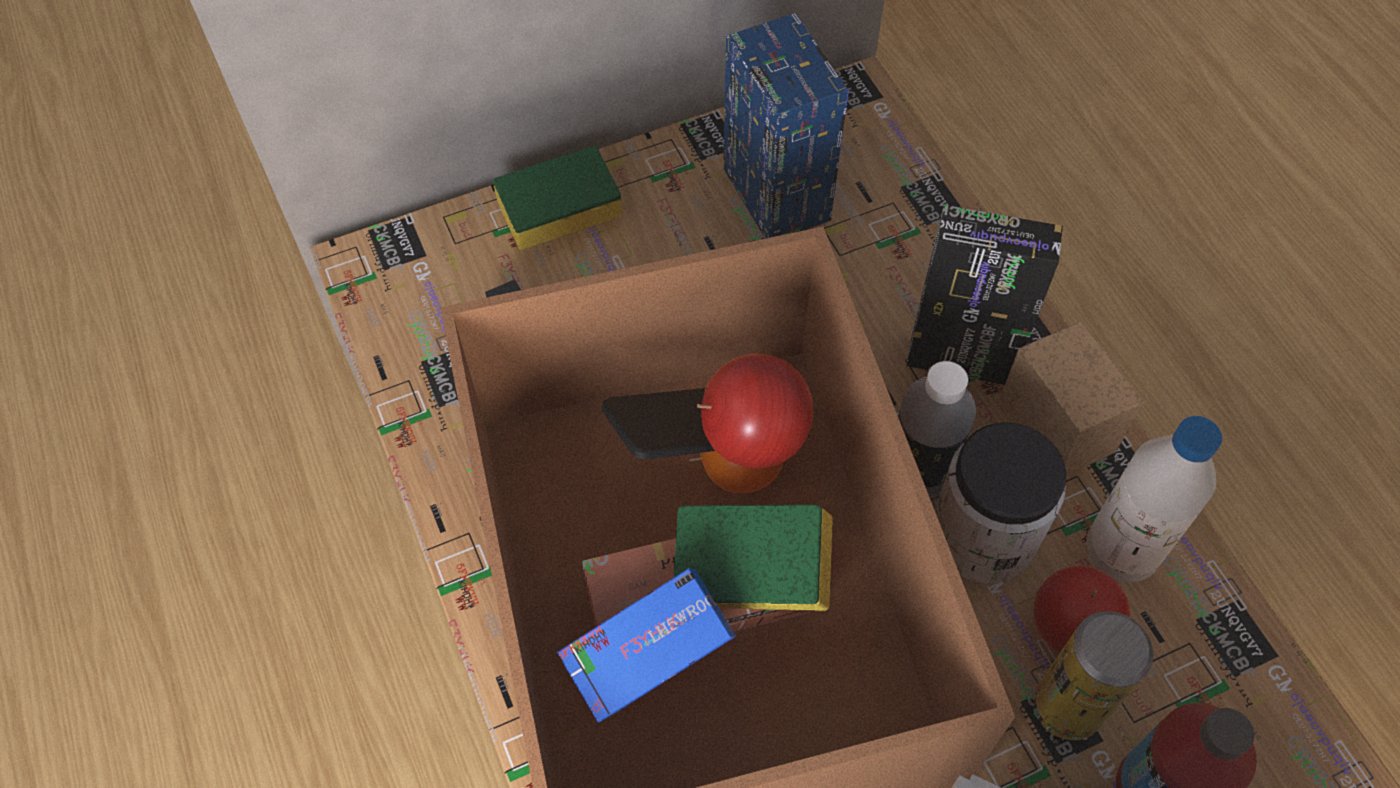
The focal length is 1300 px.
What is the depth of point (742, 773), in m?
0.962
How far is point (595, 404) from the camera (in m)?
1.124
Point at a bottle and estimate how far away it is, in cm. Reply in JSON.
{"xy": [937, 420], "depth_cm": 99.1}
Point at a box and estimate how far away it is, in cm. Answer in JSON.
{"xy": [983, 291], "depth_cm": 103.2}
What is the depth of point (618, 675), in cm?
85.3
